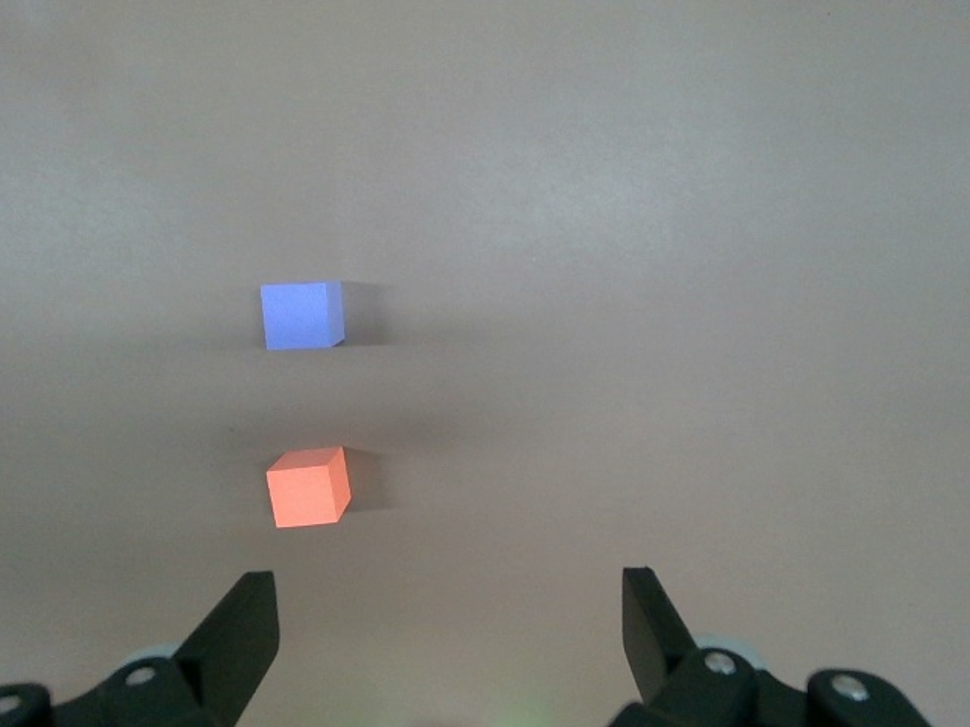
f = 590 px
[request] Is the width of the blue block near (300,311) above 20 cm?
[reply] no
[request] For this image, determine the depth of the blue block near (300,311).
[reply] 54.0 cm
